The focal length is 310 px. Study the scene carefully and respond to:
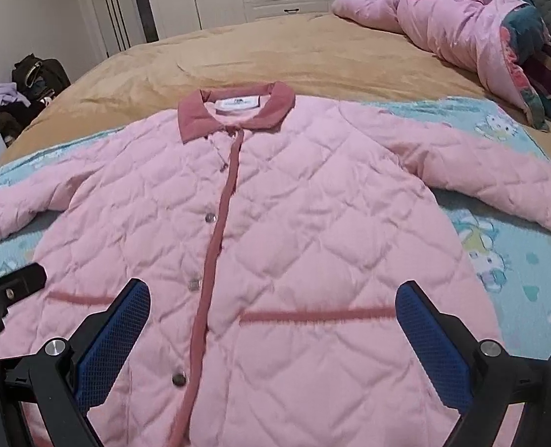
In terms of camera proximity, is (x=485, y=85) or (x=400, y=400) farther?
(x=485, y=85)

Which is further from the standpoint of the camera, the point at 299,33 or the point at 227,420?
the point at 299,33

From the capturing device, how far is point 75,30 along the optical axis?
2148 millimetres

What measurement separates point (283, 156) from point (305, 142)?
1.78 inches

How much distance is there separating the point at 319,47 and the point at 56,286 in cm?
100.2

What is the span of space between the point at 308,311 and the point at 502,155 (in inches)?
14.28

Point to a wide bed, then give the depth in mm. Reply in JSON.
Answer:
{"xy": [300, 57], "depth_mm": 828}

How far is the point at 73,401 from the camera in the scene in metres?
0.05

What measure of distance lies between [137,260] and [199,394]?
0.564ft

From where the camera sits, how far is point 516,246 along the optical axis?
0.29 meters

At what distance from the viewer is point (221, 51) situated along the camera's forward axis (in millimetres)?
994

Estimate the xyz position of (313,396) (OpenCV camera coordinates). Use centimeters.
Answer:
(2.7, 12.3, 19.0)

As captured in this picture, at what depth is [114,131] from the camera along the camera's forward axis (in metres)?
0.59

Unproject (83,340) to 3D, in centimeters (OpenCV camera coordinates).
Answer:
(-5.4, 3.5, 7.0)

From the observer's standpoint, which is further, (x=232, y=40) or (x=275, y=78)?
(x=232, y=40)

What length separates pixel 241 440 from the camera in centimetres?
16.9

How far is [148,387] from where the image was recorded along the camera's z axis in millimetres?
214

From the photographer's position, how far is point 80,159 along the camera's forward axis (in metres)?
0.48
